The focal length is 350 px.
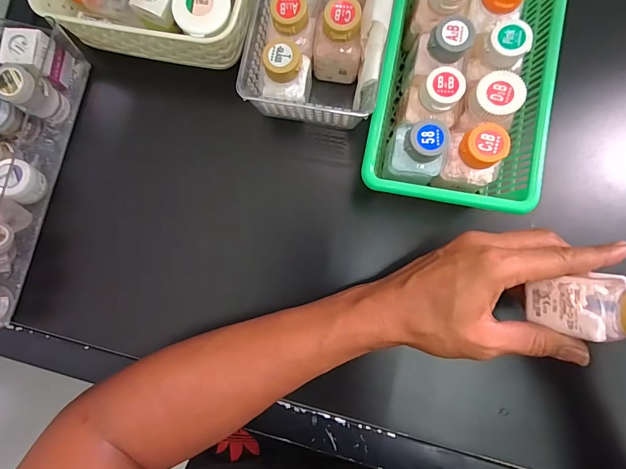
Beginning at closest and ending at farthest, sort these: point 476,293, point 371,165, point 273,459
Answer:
point 476,293 → point 371,165 → point 273,459

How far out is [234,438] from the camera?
0.439 m

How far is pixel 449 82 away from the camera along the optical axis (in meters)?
0.273

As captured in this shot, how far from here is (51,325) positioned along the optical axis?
38.4 cm

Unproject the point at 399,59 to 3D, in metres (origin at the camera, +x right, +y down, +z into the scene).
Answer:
(0.082, -0.167, 0.345)

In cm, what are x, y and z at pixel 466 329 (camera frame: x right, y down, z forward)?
(10.6, 6.7, 25.6)

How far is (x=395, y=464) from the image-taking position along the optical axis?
0.316 meters

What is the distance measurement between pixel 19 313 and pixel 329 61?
40.1 centimetres

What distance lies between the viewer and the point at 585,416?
372 mm

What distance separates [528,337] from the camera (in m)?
0.258

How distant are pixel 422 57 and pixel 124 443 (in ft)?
1.227

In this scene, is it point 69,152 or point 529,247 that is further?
point 69,152

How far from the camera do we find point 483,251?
0.839 ft

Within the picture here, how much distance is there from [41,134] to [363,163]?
1.070ft

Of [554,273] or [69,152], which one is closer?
[554,273]

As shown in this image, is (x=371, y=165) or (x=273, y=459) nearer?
(x=371, y=165)

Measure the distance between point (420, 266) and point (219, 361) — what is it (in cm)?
16.9

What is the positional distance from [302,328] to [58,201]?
29.7cm

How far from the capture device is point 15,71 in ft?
0.970

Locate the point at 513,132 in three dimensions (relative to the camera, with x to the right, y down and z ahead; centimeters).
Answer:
(16.7, -8.6, 31.0)

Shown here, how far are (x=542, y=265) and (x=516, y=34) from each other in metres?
0.170

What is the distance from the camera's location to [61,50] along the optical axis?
0.330 metres

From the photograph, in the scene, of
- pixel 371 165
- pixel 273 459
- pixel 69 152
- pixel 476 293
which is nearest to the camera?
pixel 476 293
